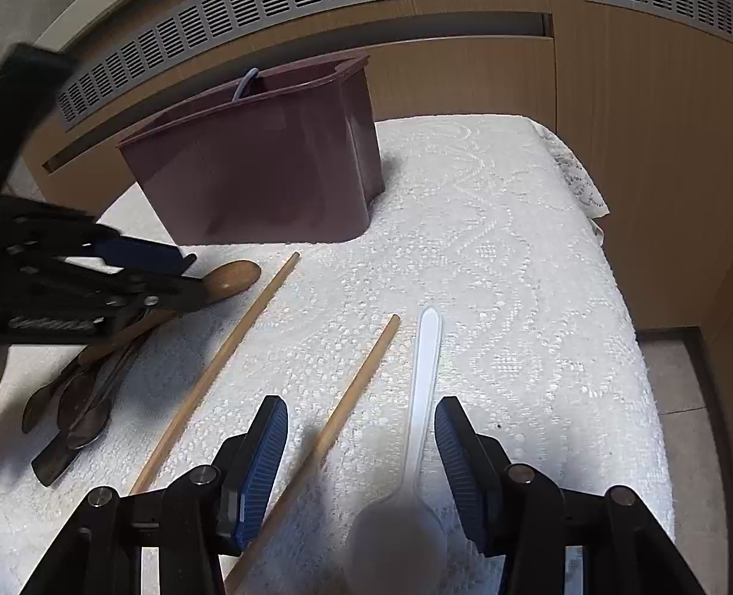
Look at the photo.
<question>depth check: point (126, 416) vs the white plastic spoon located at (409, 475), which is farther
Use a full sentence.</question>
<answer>In terms of distance to the camera, between point (126, 416) and the white plastic spoon located at (409, 475) the larger belongs to point (126, 416).</answer>
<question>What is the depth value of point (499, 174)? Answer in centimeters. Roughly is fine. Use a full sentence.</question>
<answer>Point (499, 174) sits 26 cm from the camera.</answer>
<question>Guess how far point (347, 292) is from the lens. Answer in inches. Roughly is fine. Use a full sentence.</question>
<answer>In camera coordinates, point (347, 292) has a depth of 8 in.</answer>
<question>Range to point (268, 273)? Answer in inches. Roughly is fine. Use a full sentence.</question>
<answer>The estimated depth of point (268, 273) from the camera is 9 in.</answer>
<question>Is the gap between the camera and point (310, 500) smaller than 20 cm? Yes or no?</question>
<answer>yes</answer>
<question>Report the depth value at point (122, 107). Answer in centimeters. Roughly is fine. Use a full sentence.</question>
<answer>Seen from the camera, point (122, 107) lies at a depth of 40 cm.</answer>
